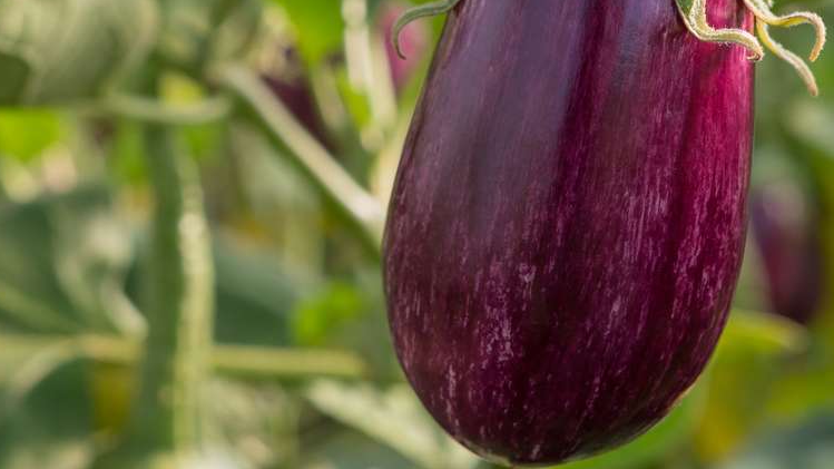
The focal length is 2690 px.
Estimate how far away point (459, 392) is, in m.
0.506
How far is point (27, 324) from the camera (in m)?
0.804
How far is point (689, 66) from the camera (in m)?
0.500
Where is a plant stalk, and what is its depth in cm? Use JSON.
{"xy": [174, 302], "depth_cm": 70.9}
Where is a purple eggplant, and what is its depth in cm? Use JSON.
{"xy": [570, 188], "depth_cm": 49.7}
